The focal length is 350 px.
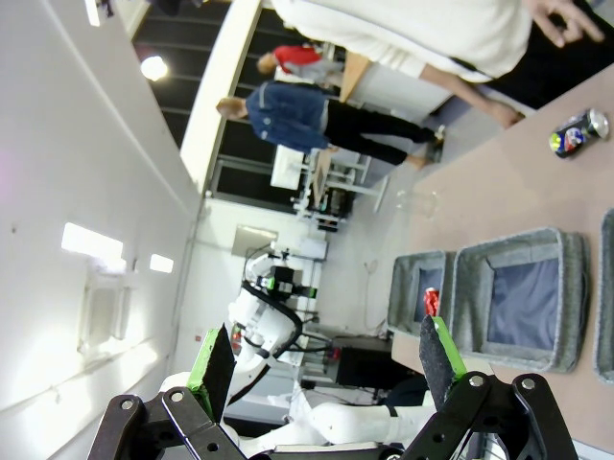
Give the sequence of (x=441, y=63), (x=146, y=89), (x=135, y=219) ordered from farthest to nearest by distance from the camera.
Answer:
(x=135, y=219) → (x=146, y=89) → (x=441, y=63)

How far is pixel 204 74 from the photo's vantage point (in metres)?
5.123

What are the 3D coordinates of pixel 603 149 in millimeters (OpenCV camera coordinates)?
(482, -142, 408)

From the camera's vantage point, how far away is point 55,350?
6.099ft

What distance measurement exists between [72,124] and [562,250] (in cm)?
238.4

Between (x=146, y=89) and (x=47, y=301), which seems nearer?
(x=47, y=301)

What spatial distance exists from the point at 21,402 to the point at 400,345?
207.5 cm

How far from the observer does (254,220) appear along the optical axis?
245.51 inches

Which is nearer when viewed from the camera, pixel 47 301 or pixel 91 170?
pixel 47 301

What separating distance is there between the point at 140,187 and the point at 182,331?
3161mm

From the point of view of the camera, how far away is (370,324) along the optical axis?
11.756ft

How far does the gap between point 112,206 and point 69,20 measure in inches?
63.68

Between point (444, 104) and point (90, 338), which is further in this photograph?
point (444, 104)

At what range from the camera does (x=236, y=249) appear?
6036 millimetres

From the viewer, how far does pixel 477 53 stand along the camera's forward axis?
1.897 ft

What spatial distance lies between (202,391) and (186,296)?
19.747 feet

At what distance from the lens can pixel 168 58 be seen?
4987mm

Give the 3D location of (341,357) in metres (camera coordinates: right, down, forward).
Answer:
(0.209, 0.702, 1.983)

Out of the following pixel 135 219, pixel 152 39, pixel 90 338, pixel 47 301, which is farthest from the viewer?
pixel 152 39

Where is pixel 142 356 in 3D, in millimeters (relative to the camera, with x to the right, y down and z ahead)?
(-1896, 1376, 3665)

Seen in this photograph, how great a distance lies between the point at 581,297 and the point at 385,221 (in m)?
3.408

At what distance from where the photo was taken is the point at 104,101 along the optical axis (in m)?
2.099

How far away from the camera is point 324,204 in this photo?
18.786 feet
